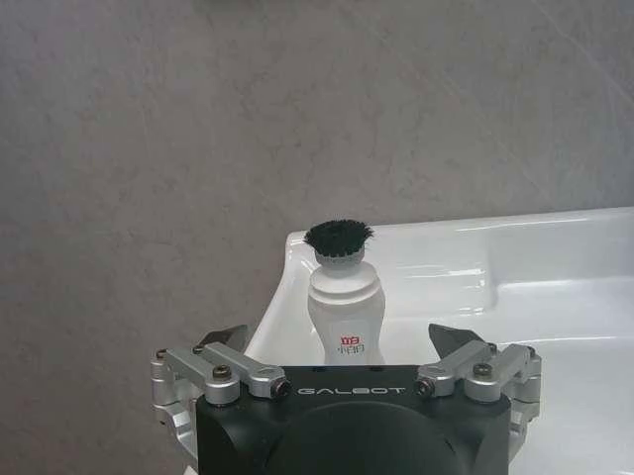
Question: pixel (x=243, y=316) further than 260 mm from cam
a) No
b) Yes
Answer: b

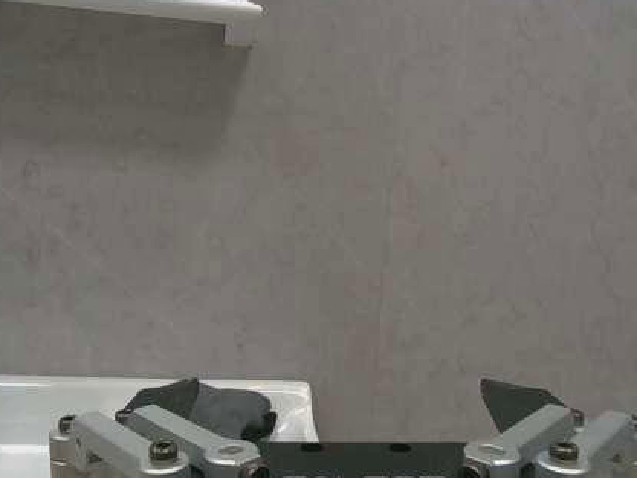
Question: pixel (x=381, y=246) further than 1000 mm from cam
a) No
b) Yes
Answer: a

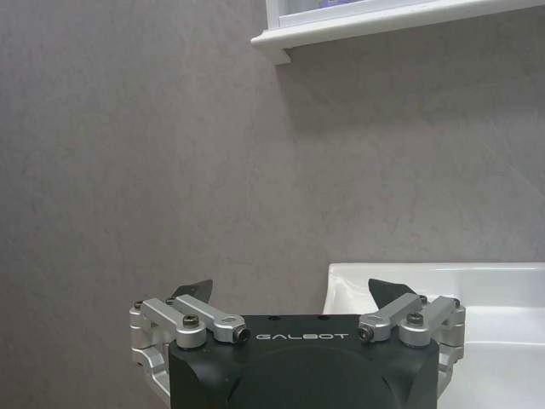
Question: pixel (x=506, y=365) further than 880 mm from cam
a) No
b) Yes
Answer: a

